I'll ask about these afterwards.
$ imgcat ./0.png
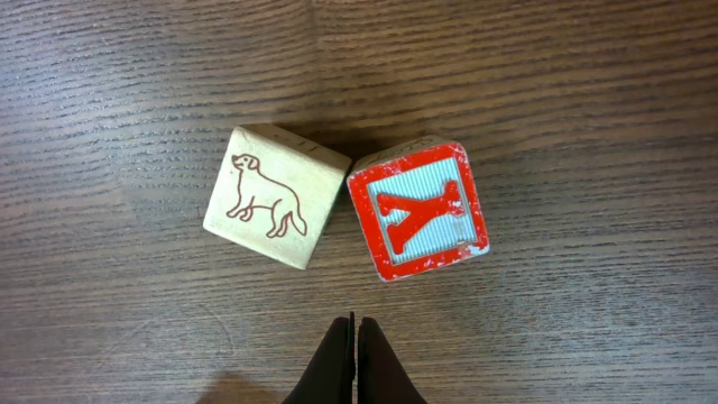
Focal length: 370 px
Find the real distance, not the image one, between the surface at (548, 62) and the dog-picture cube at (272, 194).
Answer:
4 inches
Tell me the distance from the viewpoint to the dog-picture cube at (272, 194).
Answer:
4 inches
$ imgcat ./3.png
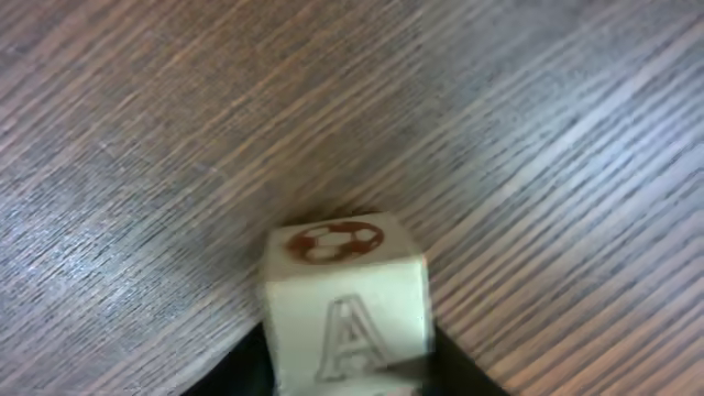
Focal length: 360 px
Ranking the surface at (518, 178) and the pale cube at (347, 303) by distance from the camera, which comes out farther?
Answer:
The surface at (518, 178)
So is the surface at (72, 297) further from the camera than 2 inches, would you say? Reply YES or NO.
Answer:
YES
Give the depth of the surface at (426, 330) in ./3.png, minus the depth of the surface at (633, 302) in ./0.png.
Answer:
-2 inches
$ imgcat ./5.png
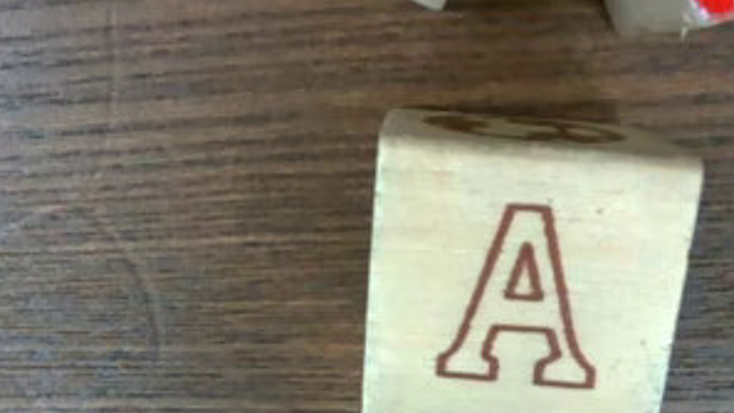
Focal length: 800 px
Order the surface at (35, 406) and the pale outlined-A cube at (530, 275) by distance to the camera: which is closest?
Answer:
The pale outlined-A cube at (530, 275)
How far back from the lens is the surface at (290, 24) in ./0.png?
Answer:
4 inches
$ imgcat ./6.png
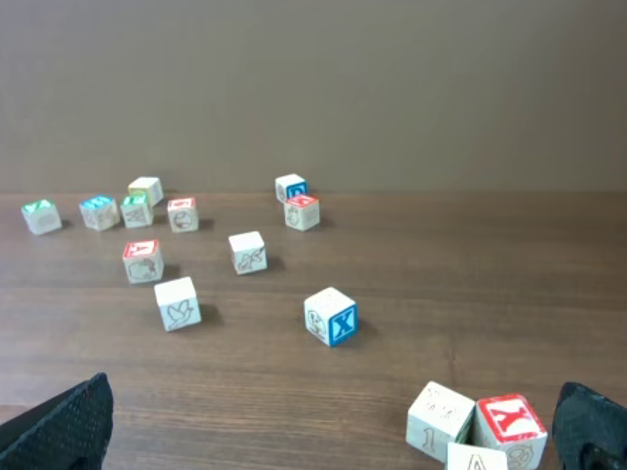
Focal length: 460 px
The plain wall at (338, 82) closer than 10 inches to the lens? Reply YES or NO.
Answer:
NO
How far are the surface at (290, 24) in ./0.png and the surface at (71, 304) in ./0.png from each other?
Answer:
5 inches
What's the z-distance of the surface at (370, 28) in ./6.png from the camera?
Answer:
20 inches
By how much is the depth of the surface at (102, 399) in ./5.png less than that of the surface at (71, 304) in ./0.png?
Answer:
1 inch
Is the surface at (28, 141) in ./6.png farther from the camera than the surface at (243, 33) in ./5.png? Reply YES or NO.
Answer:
YES
